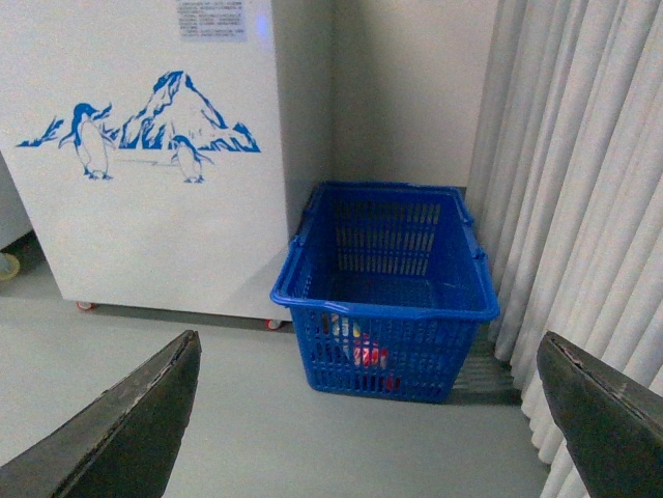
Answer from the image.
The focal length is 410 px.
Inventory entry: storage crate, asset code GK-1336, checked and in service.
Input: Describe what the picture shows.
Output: A blue mesh crate sits on a grey floor between a white cabinet decorated with penguins and mountains and a pale curtain, with dark gripper fingers at the lower edges.
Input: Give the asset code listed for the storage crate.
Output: The storage crate's asset code is GK-1336.
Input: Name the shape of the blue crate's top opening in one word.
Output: Rectangular
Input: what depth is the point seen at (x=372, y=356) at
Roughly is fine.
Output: Roughly 705mm.
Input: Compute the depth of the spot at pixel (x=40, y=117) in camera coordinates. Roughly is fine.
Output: Roughly 666mm from the viewpoint.
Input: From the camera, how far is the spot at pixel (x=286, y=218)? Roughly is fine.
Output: 730mm, roughly.
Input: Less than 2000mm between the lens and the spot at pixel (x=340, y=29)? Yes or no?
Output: Yes.
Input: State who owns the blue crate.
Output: Can't tell from the photo.
